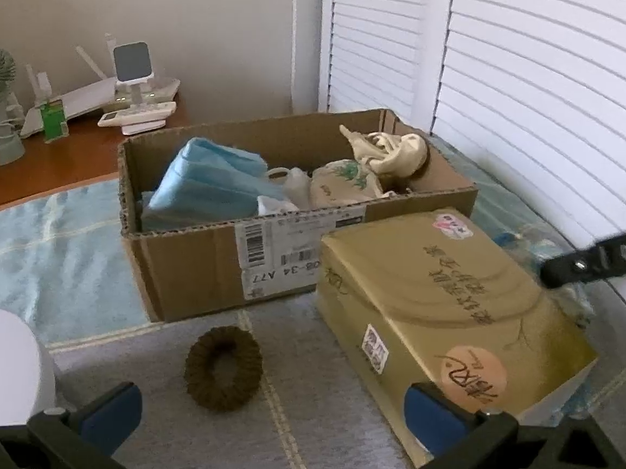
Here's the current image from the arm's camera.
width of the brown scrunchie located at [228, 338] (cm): 4.0
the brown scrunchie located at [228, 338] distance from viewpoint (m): 0.217
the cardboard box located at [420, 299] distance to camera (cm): 17.4
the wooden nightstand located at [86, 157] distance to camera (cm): 55.0
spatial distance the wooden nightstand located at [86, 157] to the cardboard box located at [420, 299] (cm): 55.6
